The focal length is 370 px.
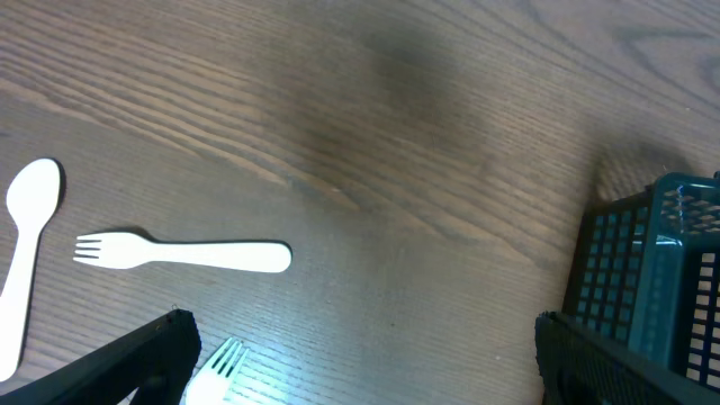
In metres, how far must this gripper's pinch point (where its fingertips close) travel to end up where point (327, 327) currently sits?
0.205

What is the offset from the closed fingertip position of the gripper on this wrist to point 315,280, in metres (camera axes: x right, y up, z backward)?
(-0.036, -0.028, -0.197)

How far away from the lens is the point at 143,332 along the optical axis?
3.03 inches

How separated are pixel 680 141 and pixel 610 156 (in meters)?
0.080

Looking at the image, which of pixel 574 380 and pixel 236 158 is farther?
pixel 236 158

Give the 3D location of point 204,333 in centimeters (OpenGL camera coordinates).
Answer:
(-12.0, -9.9, -27.6)

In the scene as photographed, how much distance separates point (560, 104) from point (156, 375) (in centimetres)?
37.5

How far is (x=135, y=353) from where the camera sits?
0.071 m

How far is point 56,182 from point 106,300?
99mm

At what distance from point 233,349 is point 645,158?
40.6 cm

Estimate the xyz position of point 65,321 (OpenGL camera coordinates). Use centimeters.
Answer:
(-21.8, -8.7, -26.5)

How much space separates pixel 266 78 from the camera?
12.21 inches

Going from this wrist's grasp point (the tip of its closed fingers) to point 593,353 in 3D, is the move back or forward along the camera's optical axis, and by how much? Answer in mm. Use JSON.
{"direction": "back", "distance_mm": 23}

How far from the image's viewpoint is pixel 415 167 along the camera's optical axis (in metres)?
0.315

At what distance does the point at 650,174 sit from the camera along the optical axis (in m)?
0.344

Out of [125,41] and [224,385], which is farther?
[125,41]

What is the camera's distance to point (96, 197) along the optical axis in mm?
280

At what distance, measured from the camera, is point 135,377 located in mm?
71

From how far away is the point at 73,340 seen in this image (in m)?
0.264

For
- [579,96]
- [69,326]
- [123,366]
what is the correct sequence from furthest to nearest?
[579,96], [69,326], [123,366]

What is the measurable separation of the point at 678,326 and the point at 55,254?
1.675 ft

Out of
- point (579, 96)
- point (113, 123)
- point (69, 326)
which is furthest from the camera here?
point (579, 96)

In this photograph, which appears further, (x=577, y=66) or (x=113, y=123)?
(x=577, y=66)

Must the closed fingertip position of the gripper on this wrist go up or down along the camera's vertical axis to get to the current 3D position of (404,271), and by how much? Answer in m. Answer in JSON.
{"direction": "down", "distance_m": 0.023}

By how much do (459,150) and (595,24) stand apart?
20.0 centimetres

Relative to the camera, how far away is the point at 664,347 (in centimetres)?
31.4

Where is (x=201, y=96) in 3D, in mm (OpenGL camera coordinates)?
(-133, 89, -301)
